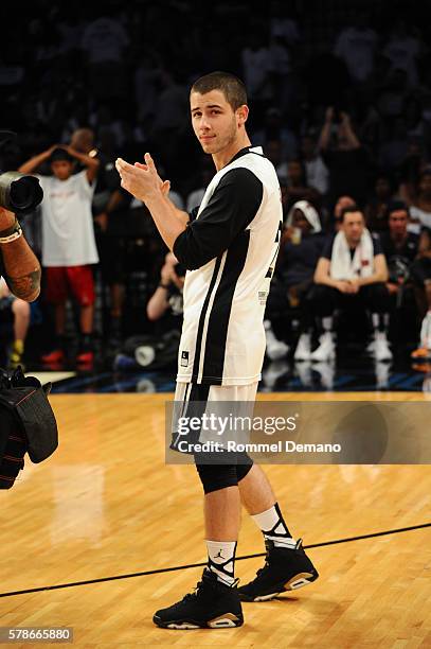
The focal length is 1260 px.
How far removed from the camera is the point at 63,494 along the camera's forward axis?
633 centimetres

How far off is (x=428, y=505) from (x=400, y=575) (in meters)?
1.16

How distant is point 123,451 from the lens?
738 cm

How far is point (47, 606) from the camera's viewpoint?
4.53 metres

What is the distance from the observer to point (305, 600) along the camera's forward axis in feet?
15.1

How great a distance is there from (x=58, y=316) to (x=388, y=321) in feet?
10.3

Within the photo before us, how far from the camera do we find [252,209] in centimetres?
429

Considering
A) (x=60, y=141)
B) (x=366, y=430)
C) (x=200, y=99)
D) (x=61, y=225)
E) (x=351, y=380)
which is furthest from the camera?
(x=60, y=141)

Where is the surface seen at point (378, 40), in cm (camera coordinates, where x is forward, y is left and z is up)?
(1437, -187, 324)

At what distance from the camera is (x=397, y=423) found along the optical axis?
7.96 metres

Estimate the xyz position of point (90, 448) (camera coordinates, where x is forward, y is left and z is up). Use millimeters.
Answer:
(7477, 744, -735)

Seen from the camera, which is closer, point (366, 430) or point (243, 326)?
point (243, 326)

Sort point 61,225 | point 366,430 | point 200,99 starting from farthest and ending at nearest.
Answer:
point 61,225
point 366,430
point 200,99

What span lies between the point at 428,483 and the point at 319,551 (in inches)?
55.4

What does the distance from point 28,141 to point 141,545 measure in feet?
29.2

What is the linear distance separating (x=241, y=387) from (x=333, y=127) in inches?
374

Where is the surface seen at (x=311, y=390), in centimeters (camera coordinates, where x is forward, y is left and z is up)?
(936, -72, -49)

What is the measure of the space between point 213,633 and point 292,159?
29.8ft

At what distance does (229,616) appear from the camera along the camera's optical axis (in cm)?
434

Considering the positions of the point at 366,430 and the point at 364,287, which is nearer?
the point at 366,430

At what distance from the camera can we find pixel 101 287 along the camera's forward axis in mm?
12969

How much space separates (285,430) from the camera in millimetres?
7953

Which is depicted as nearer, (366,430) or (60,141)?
(366,430)
